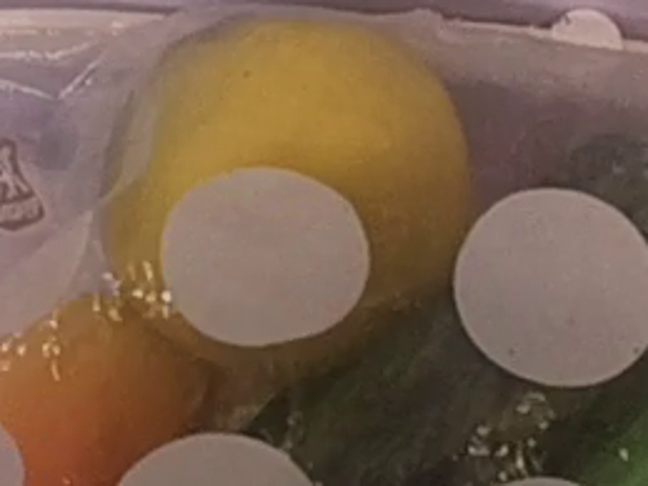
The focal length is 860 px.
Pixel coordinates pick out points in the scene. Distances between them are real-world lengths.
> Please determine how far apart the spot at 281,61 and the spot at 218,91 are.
Straight-line distance, the spot at 281,61 to the spot at 218,91: 1.2 centimetres.
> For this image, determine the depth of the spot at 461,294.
Along the camera's viewing axis, the spot at 461,294 is 11.5 centimetres out.
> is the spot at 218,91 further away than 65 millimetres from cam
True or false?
true
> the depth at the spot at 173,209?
Relative to the camera, the spot at 173,209 sits at a depth of 13.3 centimetres.
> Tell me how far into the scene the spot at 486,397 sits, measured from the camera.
Seen from the camera, the spot at 486,397 lies at a depth of 10.6 centimetres.
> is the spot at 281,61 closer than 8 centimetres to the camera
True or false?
false
